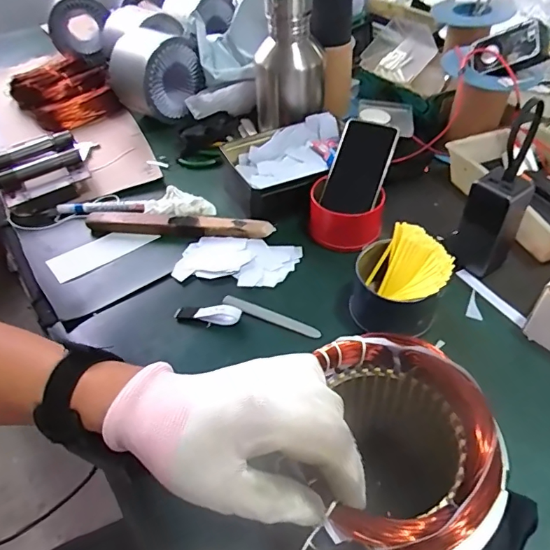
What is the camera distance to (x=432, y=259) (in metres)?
0.517

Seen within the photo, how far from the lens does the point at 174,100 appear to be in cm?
92.1

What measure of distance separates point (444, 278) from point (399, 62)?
555mm

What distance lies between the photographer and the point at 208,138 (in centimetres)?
86.1

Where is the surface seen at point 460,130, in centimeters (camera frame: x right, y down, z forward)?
(30.5, -23.7, 75.5)

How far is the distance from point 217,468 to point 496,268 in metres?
0.502

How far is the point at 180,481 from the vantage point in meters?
0.255

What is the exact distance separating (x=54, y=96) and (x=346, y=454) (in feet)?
3.408

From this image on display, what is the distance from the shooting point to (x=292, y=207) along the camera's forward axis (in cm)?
69.1

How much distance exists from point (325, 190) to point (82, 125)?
0.604 meters

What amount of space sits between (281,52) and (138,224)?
36.1 centimetres

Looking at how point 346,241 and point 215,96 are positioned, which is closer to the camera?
point 346,241

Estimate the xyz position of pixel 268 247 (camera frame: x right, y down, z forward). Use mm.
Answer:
(-9, -39, 657)

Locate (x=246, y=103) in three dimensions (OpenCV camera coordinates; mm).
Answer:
(-57, -342, 918)

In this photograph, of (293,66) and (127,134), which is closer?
(293,66)

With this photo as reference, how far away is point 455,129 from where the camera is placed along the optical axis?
2.478 feet

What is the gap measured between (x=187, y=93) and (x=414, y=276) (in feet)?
2.154

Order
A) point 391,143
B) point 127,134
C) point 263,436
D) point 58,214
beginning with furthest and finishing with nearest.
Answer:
point 127,134, point 58,214, point 391,143, point 263,436

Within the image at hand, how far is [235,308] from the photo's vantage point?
0.568 meters

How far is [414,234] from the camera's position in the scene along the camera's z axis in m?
0.533

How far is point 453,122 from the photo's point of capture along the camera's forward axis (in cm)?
74.3

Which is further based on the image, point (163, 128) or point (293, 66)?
point (163, 128)

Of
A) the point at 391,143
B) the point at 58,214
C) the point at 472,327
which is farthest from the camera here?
the point at 58,214
